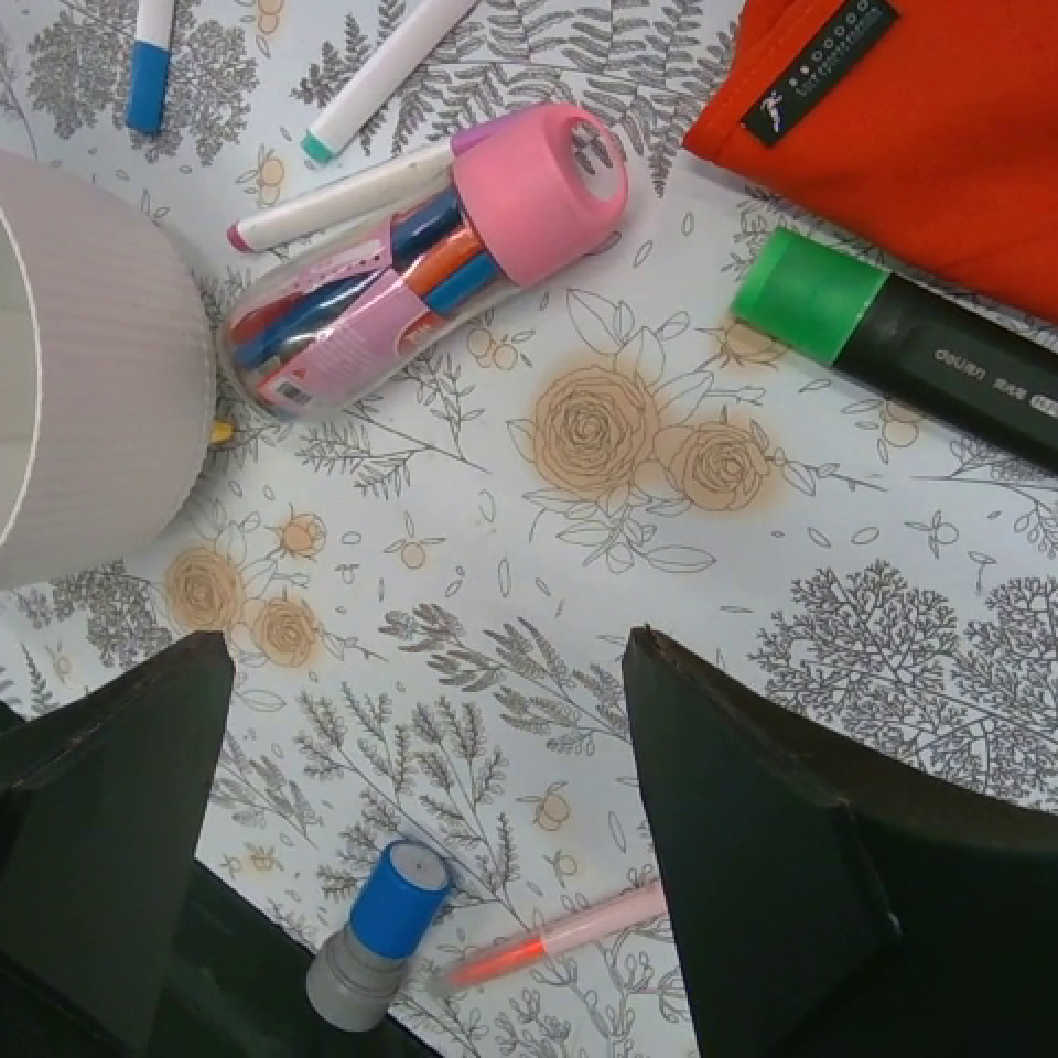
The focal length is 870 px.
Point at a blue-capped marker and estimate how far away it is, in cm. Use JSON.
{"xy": [355, 975], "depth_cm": 30.3}
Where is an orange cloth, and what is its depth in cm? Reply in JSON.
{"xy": [973, 148], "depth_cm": 20.0}
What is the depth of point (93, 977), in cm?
9.2
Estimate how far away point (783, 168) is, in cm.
22.0
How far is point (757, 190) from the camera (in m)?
0.246
